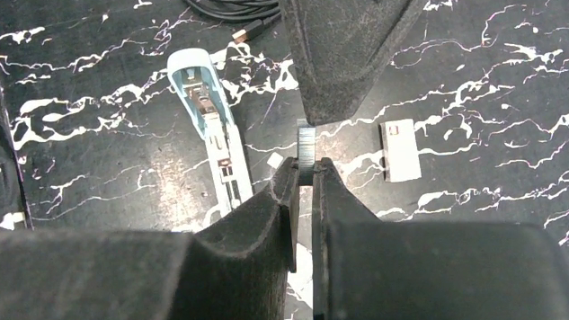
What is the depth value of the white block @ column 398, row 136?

35.1 cm.

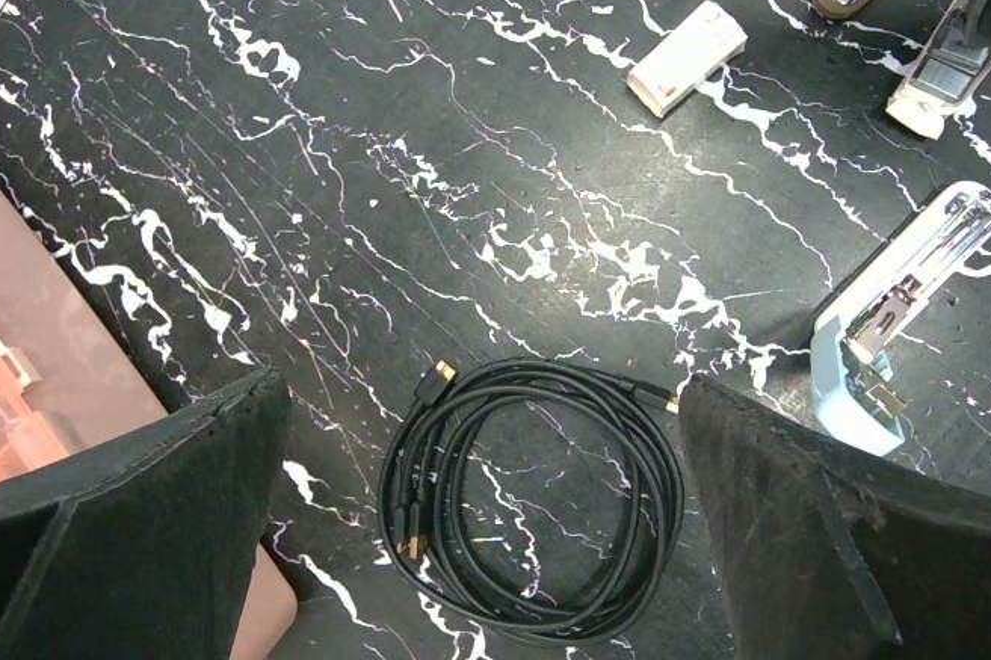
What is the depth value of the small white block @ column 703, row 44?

32.6 cm.

